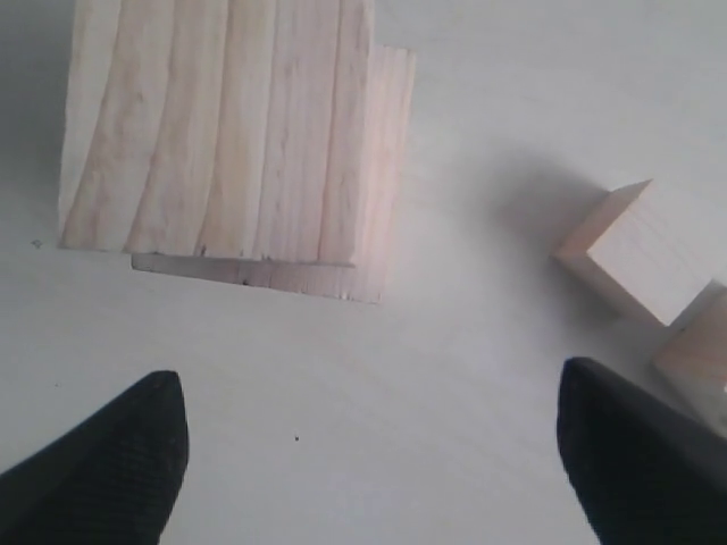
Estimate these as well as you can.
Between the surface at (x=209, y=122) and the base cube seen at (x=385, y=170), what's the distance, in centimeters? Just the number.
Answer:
7.0
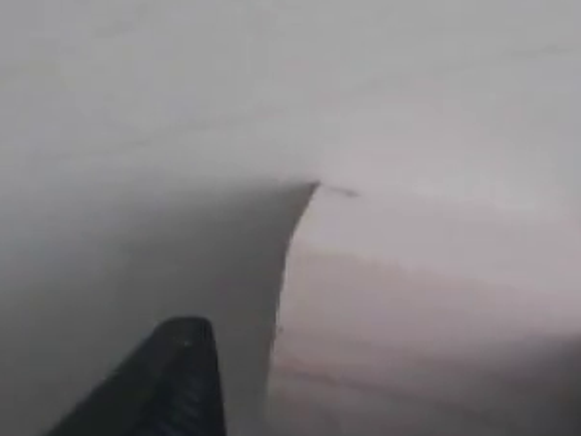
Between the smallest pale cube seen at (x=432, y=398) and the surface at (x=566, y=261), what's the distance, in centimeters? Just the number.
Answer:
2.7
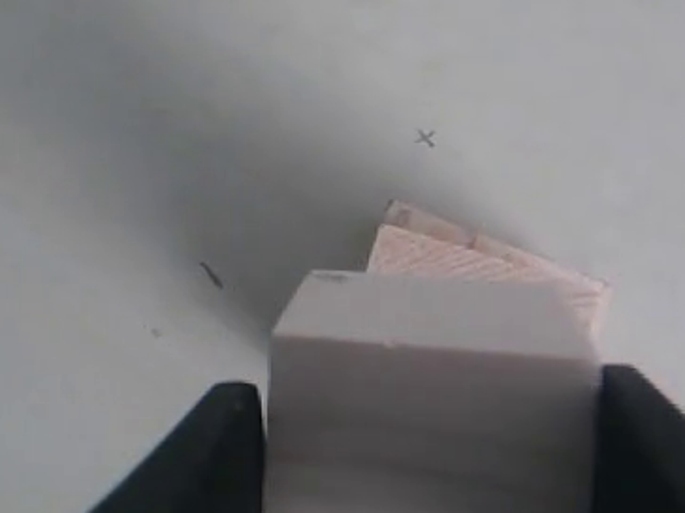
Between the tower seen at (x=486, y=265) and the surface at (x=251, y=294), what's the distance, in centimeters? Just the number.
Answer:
16.5
